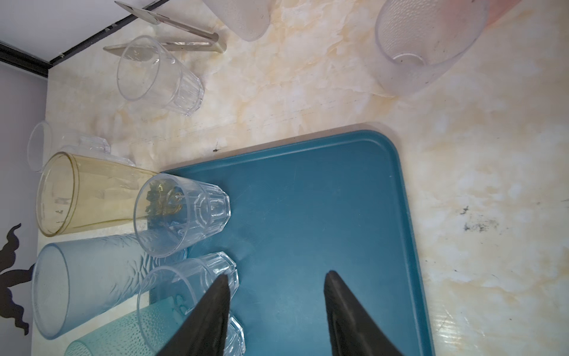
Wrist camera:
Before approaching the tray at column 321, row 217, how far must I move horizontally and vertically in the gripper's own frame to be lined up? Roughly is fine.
It's 5 cm right and 7 cm down in the gripper's frame.
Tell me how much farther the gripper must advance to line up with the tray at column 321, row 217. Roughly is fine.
About 14 cm.
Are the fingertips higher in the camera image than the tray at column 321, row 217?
No.
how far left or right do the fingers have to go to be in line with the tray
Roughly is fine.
5 cm right or so.
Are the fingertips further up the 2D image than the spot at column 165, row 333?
Yes.
